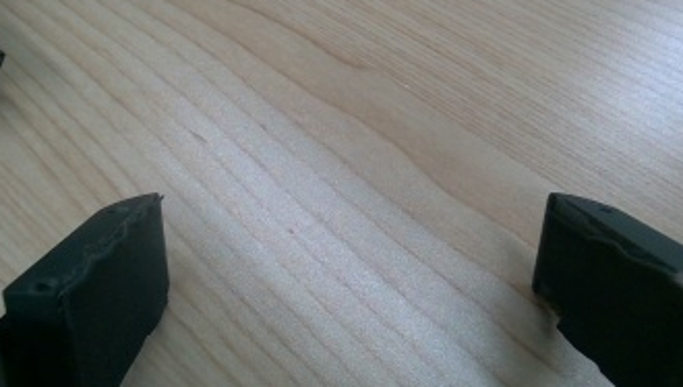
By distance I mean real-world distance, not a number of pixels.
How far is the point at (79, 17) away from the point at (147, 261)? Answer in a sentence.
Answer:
Between the point at (79, 17) and the point at (147, 261), the distance is 10.5 centimetres.
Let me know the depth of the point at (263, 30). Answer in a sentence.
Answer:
In this image, the depth of the point at (263, 30) is roughly 13.9 centimetres.
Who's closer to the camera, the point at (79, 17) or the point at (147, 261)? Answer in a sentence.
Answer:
Comparing how far the point at (79, 17) and the point at (147, 261) are from the camera, the nearer is the point at (147, 261).
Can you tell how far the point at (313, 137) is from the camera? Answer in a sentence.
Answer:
The z-distance from the camera to the point at (313, 137) is 12.1 centimetres.
